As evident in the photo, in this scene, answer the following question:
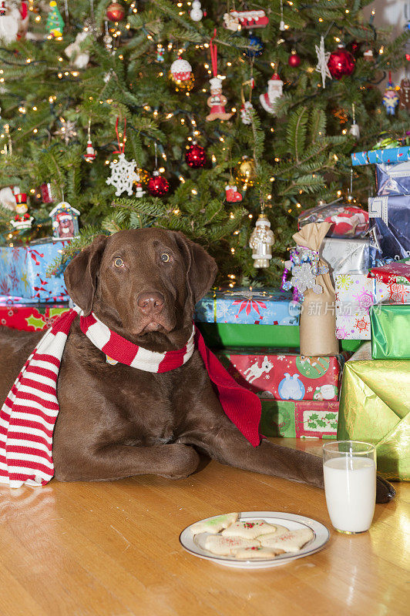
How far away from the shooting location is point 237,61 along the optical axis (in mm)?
3865

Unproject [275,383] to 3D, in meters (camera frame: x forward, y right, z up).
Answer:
(2.94, 0.32, -0.34)

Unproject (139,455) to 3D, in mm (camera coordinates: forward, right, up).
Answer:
(2330, -239, -535)

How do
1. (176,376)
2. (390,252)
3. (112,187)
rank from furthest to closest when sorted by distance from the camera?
1. (112,187)
2. (390,252)
3. (176,376)

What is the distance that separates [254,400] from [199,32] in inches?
84.4

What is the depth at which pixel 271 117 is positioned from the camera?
4.24 m

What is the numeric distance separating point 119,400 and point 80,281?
1.61 ft

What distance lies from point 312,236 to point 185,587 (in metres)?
1.75

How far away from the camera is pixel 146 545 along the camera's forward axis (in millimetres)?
1854

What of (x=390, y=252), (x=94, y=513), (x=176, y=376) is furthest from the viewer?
(x=390, y=252)

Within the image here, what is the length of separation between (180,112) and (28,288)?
1380 millimetres

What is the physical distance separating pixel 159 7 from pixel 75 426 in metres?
2.30

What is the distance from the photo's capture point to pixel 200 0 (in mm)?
3930

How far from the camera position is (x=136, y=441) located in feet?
8.07

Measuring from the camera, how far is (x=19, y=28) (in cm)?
387

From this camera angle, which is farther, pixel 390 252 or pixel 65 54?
pixel 65 54

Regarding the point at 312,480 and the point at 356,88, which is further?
the point at 356,88

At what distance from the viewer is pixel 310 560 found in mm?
1689

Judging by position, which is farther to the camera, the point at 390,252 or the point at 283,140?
the point at 283,140

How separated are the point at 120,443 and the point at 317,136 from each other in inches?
89.9

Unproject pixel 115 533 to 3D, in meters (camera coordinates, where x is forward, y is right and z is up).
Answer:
(1.96, -0.27, -0.69)

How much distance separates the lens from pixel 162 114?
3713mm

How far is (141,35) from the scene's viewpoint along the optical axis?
355 cm
